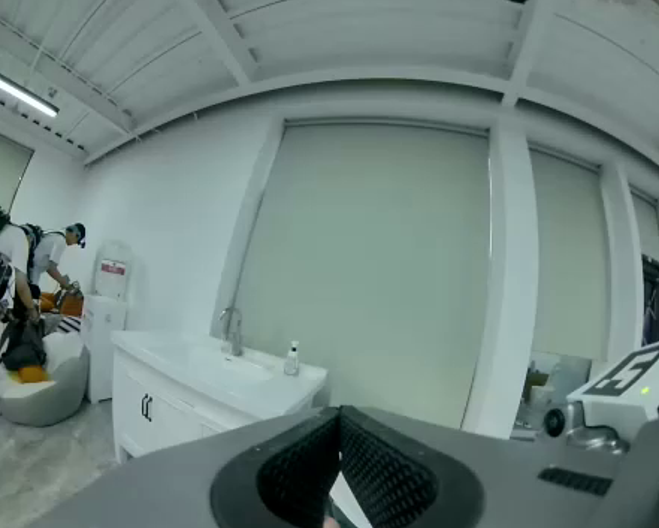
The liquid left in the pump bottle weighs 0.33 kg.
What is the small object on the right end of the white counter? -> It is a pump bottle, like one for hand soap.
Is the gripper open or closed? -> Mostly closed, with the fingertips together.
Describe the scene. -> A white room with an exposed beam ceiling has a sink cabinet against the wall, beside large windows covered by pale shades. People wearing backpacks are gathered at the left near a grey rounded seat. The dark textured fingers of a gripper are in the foreground.
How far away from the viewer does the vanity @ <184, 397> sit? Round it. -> It's 0.7m away.
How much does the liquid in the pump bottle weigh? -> 0.33 kg
